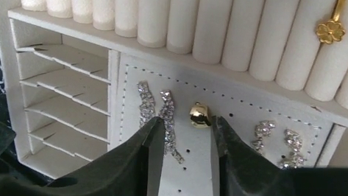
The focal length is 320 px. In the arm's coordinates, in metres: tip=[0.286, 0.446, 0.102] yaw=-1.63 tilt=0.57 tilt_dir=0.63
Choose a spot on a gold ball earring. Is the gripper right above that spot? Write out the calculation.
Gold ball earring: at (199, 115)
Going straight down, the gripper lands at: (190, 117)
Offset right in the picture ≈ 0.005 m
Offset up in the picture ≈ 0.002 m
Picture right, in the arm's axes = (cos(yaw), sin(yaw)) = (cos(-1.63), sin(-1.63)) = (-0.059, -0.998)
Picture up, in the arm's axes = (-sin(yaw), cos(yaw)) = (0.998, -0.059)
Move = offset right × picture right + offset up × picture up = 0.005 × (-0.059, -0.998) + 0.002 × (0.998, -0.059) = (0.002, -0.005) m
New position = tip + move = (0.286, 0.446) + (0.002, -0.005) = (0.288, 0.441) m
Distance to move = √(0.002² + (-0.005)²) = 0.005 m
Lined up (within 0.02 m)? 0.005 < 0.02, so yes
